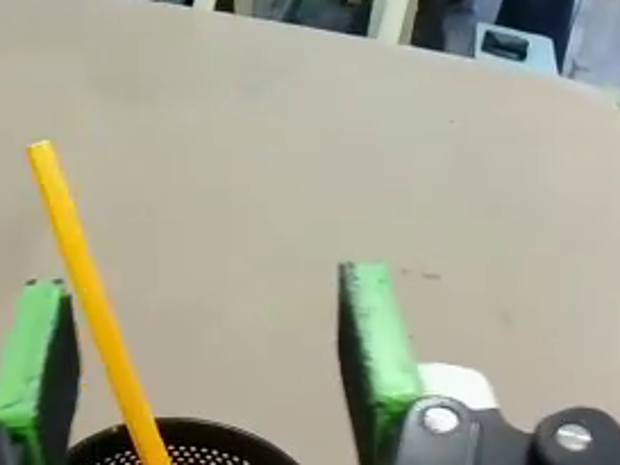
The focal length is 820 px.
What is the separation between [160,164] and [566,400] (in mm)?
275

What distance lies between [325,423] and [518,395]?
9.9 centimetres

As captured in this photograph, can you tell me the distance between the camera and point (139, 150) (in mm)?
508

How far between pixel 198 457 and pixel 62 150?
12.34 inches

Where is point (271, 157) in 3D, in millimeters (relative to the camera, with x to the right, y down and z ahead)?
(-24, -48, 526)

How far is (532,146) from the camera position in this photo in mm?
592

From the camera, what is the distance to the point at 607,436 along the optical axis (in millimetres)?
104

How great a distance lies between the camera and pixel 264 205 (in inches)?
18.97

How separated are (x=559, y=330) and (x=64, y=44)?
42.7 cm

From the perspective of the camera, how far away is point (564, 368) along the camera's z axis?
0.409 meters

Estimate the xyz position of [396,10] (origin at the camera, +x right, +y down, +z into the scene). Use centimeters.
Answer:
(16.4, -40.1, 146.2)

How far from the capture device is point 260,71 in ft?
2.053

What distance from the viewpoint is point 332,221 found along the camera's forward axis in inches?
18.98

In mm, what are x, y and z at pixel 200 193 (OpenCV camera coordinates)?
(-64, -22, 483)

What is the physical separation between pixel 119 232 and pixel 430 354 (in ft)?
0.582

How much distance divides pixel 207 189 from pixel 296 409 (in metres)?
0.171

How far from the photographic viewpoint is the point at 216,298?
0.411m

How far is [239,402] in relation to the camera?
360mm
